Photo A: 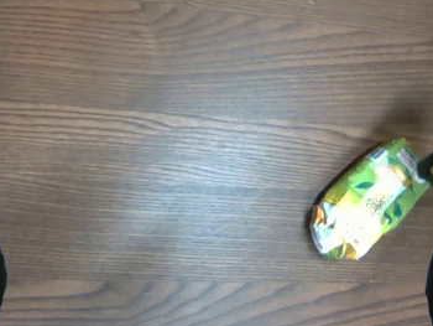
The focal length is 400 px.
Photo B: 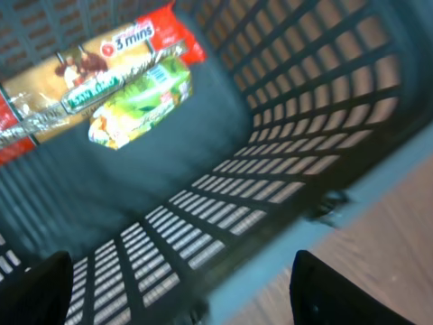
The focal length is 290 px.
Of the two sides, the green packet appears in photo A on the right.
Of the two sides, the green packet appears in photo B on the left.
